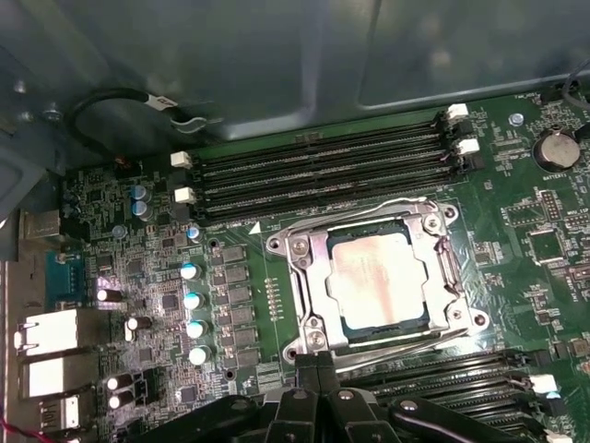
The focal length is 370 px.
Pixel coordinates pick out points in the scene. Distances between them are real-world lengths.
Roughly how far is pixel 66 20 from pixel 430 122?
17.2cm

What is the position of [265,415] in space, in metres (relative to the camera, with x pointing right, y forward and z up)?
(-0.008, 0.104, -0.055)

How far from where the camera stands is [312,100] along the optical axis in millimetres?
188

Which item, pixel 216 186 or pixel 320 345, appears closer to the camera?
pixel 320 345

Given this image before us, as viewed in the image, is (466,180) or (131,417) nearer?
(131,417)

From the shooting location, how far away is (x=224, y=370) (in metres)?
0.180

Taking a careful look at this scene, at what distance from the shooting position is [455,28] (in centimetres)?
15.3

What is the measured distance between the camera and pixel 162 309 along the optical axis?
0.188 m

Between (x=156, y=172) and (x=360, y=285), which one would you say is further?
(x=156, y=172)

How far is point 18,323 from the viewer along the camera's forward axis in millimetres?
159

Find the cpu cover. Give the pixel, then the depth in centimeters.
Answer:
(309,281), 18.4 centimeters

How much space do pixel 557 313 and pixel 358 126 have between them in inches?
5.53

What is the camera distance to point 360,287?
17.9cm

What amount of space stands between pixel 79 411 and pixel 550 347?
0.738ft

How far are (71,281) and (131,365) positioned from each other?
53mm

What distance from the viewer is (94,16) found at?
12.0cm

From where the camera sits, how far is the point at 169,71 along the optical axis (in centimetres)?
15.1

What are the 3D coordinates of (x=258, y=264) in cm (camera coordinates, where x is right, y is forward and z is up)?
(-1.8, 19.1, -2.0)
